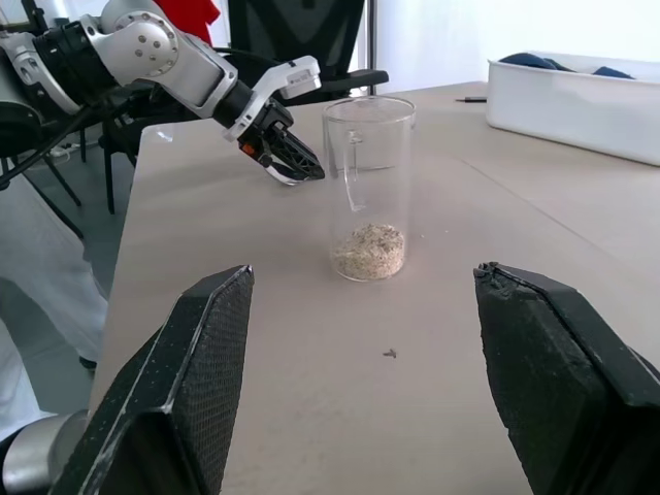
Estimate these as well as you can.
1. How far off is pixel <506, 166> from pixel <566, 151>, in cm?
I get 9 centimeters.
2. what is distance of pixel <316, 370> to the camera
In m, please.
Somewhere near 0.24 meters.
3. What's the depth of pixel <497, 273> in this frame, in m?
0.09 meters from the camera.
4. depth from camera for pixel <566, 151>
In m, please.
Somewhere near 0.49 meters.
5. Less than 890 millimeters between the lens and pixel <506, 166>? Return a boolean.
true
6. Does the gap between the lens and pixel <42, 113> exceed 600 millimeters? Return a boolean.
false
